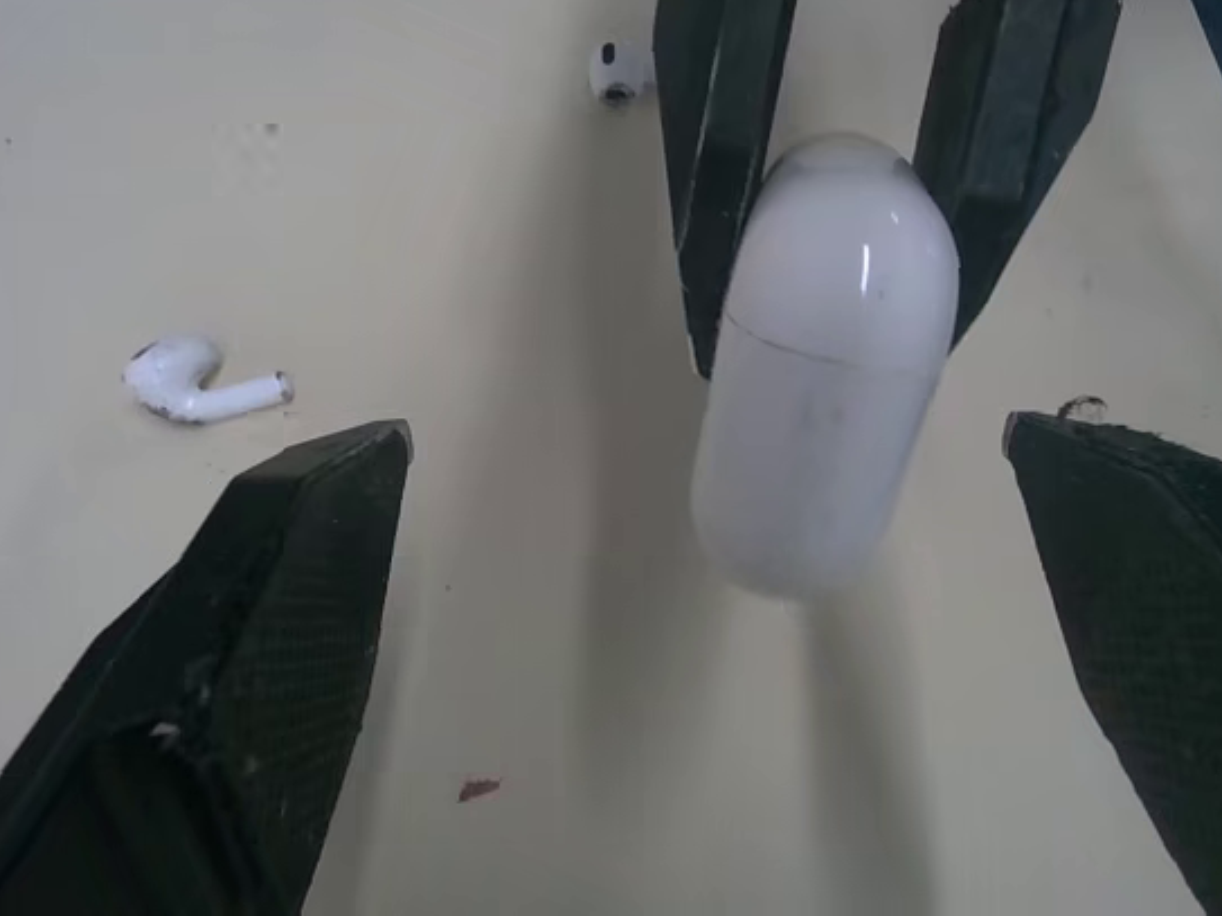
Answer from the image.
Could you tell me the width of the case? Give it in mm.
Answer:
20 millimetres
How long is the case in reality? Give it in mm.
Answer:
46 millimetres
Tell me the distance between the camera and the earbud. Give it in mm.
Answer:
171 millimetres
